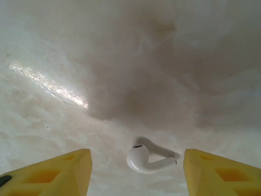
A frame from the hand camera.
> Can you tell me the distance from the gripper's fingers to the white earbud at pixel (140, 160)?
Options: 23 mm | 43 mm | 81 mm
23 mm
